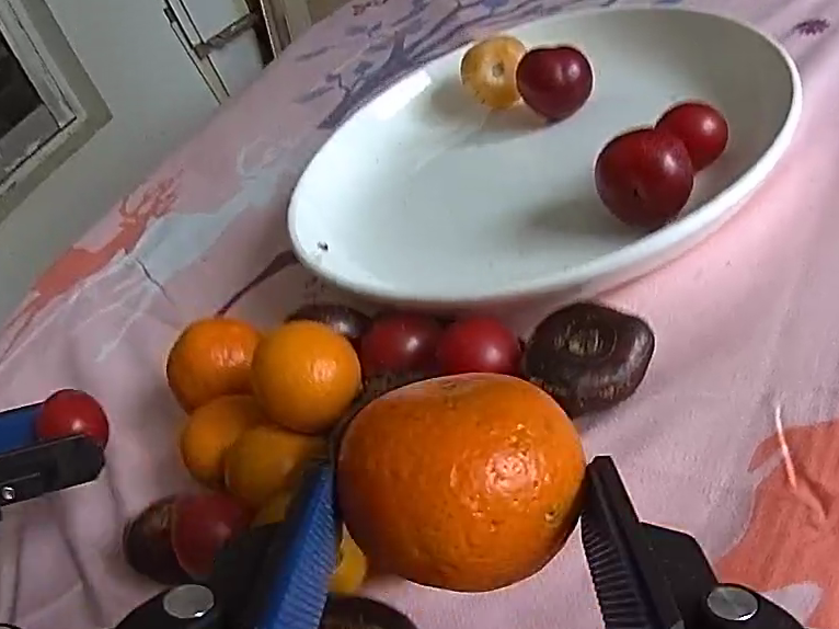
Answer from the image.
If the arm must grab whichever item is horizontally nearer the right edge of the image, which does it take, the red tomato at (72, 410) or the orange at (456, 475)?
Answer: The orange
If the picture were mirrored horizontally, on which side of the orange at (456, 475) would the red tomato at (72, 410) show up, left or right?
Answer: Right
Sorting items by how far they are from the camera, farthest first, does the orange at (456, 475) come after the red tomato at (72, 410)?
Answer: Yes
